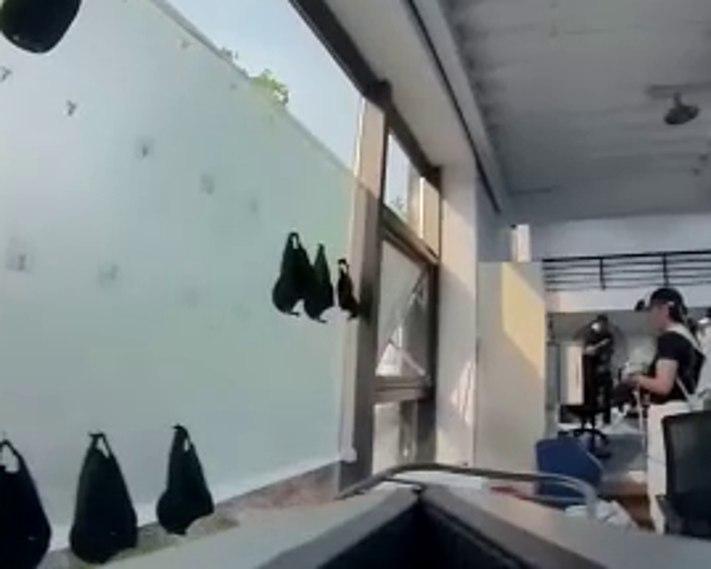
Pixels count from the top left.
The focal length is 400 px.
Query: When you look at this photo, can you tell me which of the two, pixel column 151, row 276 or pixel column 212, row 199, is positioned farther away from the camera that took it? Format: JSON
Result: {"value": "pixel column 212, row 199"}
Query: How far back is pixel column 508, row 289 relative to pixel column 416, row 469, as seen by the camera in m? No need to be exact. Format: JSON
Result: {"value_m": 1.4}
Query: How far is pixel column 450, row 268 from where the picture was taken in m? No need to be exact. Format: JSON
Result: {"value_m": 2.5}
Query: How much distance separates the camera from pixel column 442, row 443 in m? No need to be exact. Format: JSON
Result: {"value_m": 2.3}
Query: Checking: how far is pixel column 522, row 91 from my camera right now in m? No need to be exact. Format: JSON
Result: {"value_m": 2.2}
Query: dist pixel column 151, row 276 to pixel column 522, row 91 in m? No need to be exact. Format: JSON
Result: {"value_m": 2.3}
